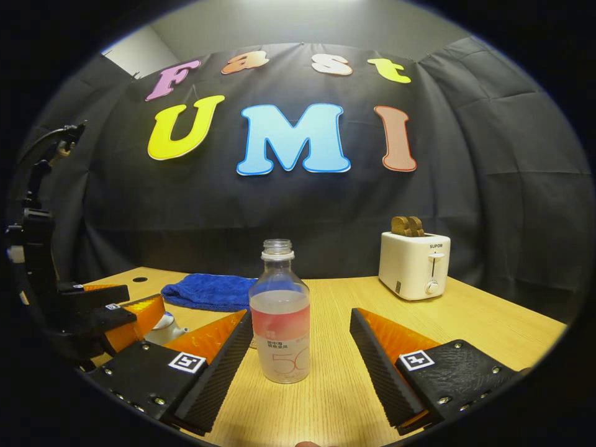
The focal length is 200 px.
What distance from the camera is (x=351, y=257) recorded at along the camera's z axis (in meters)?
0.589

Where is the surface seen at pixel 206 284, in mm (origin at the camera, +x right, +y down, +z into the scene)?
(-228, 171, 436)

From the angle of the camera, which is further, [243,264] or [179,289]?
[243,264]

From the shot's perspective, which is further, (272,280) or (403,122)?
(403,122)

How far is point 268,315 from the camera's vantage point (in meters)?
0.158

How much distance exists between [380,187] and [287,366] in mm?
578

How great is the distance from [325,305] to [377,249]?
11.24 inches

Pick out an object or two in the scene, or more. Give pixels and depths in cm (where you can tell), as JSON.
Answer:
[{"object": "water bottle", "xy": [280, 316]}, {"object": "teapot", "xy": [167, 329], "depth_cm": 18.2}]

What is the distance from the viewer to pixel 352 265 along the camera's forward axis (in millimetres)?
591

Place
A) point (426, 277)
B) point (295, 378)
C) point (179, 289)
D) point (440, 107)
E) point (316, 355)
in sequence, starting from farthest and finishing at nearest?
point (440, 107) → point (179, 289) → point (426, 277) → point (316, 355) → point (295, 378)

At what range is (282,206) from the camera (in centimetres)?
59.1

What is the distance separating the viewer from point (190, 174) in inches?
23.73

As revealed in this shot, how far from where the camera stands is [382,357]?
69 mm

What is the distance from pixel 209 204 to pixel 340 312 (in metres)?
0.526

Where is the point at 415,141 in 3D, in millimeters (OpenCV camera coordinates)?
(414, -334, 558)

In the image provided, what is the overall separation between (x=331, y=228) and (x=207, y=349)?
0.534 metres

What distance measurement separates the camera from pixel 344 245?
23.17 inches

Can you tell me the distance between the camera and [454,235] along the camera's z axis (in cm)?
54.8
